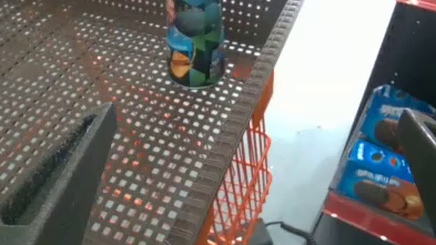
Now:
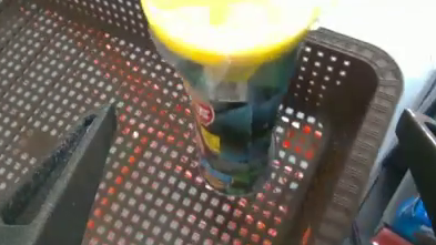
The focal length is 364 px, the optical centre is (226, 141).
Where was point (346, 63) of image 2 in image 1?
out of view
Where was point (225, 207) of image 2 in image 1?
[191, 105]
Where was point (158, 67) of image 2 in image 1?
[131, 30]
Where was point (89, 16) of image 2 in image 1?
[74, 0]
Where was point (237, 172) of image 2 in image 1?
[198, 28]
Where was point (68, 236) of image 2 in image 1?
on the gripper
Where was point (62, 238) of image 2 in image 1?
on the gripper
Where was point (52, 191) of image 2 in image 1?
on the gripper
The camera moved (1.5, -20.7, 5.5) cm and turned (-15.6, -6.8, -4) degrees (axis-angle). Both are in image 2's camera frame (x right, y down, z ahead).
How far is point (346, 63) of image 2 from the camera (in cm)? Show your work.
In image 1: out of view, so can't triangulate
Estimated depth ≈ 28.4 cm
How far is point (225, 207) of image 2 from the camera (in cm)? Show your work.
In image 1: (191, 105)
Lens distortion: small
With the camera's turn undone = (191, 105) rotated by (15.6, 6.8, 4) degrees = (240, -1)
Disparity in y = -1 - 207 = -208 px
Pixels from centre = -1 - 141 = -142 px
Depth = (focal length * move down - pixels from centre * move ahead) / disparity = (364 * (-20.7) - (-142) * 5.5) / (-208) = (-7534.8 - (-781)) / (-208) = -6753.8 / (-208) = 32.5 cm
